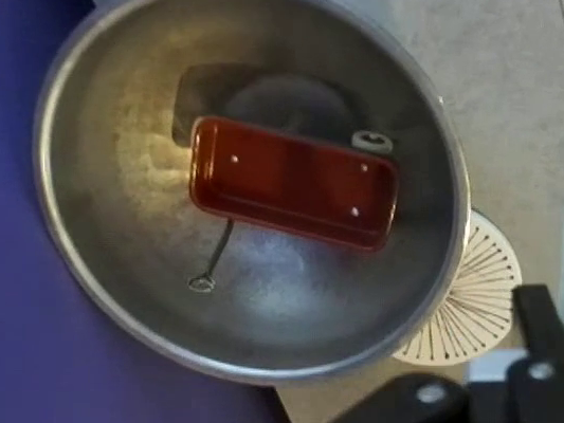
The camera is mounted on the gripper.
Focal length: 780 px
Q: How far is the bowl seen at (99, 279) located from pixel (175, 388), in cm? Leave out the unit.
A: 8.7
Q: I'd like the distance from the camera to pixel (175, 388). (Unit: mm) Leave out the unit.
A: 441
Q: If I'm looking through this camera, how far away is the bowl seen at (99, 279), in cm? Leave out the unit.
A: 39.0
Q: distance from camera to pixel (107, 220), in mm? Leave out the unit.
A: 405
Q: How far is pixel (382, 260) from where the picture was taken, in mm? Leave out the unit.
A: 385
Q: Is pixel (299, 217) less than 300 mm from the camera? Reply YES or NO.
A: NO
